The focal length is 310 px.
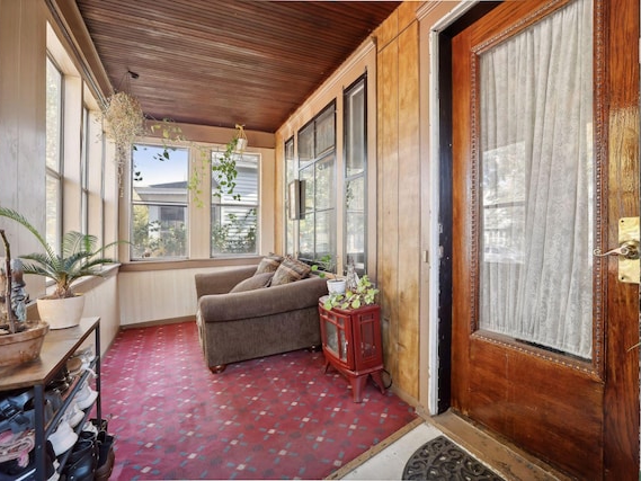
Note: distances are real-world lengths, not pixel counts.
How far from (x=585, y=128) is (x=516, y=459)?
156 centimetres

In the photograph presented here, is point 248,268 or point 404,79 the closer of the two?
point 404,79

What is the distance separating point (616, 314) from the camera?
113 centimetres

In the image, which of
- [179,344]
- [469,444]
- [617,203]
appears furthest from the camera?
[179,344]

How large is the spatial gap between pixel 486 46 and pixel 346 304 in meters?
1.79

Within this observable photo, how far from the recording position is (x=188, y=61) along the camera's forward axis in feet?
9.53

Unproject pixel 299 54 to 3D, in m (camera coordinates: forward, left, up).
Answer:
(2.81, 0.19, 1.69)

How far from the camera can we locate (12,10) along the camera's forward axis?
1527 millimetres

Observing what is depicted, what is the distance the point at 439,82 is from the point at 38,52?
2306 millimetres

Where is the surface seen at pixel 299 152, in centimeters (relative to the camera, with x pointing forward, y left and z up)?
(412, 28, 117)

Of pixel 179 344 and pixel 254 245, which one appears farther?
pixel 254 245

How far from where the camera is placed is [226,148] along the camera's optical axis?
4488 mm

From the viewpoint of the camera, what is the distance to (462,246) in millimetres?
1808

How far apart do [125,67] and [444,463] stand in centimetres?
402

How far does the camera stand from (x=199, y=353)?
322cm

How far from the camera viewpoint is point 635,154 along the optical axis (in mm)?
1063

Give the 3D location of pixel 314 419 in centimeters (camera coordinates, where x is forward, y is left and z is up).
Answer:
(197, 3, -115)

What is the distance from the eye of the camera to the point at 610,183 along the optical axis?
3.79ft

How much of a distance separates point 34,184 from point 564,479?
2985mm

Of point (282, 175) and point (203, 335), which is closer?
point (203, 335)

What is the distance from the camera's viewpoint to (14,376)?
3.29ft

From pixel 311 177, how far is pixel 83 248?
245 cm

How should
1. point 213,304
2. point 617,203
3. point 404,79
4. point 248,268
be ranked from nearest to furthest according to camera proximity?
1. point 617,203
2. point 404,79
3. point 213,304
4. point 248,268
